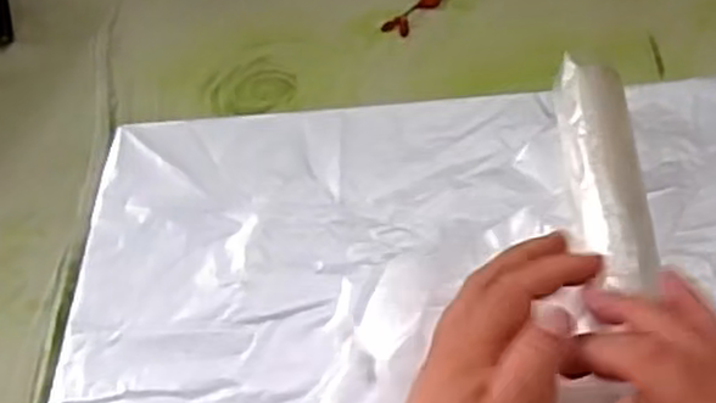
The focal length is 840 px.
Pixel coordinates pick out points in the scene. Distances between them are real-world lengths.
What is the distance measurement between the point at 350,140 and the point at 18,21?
0.923 ft

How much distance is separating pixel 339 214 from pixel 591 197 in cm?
15.1

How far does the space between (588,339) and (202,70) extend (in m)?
0.36

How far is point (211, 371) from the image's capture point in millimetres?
476

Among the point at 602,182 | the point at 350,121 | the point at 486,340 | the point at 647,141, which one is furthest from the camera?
the point at 350,121

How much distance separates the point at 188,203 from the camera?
53.8 centimetres

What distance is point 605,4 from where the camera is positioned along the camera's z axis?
578 mm

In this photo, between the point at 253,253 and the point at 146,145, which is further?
the point at 146,145

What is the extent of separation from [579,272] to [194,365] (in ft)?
0.71

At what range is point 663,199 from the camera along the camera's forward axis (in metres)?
0.48

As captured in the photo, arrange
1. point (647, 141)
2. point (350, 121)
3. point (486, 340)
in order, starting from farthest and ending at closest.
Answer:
point (350, 121)
point (647, 141)
point (486, 340)

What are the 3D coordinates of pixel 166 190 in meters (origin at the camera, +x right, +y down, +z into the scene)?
(-0.116, -0.008, 0.546)

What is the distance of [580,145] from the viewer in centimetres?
47.5

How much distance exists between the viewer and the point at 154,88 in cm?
59.8

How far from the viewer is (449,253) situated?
48.2 cm

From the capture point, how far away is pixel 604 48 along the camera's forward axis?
21.92 inches

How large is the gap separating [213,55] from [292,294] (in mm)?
203

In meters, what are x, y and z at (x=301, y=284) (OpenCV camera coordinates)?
(-0.031, 0.047, 0.494)

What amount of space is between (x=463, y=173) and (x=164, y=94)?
21.7cm

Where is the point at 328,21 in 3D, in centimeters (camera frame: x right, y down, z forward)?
(-2.0, -13.0, 61.3)

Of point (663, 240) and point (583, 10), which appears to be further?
point (583, 10)

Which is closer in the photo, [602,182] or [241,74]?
[602,182]

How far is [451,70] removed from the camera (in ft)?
1.86
